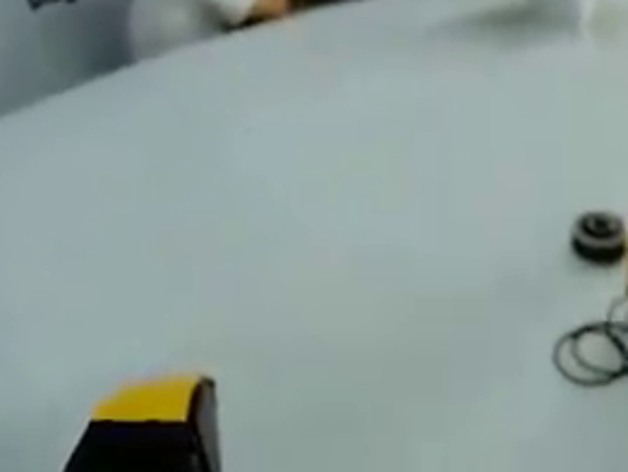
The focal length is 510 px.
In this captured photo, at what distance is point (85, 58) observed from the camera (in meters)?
2.254

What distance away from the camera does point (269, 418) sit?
28.7cm

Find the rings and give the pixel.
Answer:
(610, 351)

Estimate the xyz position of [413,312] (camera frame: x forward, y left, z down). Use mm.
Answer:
(328, -63, 51)

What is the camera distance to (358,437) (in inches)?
10.40

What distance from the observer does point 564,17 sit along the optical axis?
81.7 centimetres

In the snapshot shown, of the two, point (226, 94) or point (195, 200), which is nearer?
point (195, 200)

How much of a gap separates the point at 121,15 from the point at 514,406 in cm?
268.3

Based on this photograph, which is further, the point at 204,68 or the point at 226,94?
the point at 204,68

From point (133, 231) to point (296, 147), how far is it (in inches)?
8.02

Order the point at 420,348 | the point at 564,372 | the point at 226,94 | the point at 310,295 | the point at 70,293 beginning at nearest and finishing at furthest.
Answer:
the point at 564,372 < the point at 420,348 < the point at 310,295 < the point at 70,293 < the point at 226,94

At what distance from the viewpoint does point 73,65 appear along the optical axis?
7.248 ft

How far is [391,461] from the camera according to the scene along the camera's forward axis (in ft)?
0.811

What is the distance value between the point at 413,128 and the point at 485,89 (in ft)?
0.457

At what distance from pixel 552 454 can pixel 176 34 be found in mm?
1345

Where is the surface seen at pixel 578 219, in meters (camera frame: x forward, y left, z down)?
(0.330, -0.188, -0.008)

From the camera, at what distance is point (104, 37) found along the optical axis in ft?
7.683

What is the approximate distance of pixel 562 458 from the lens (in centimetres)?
21.8
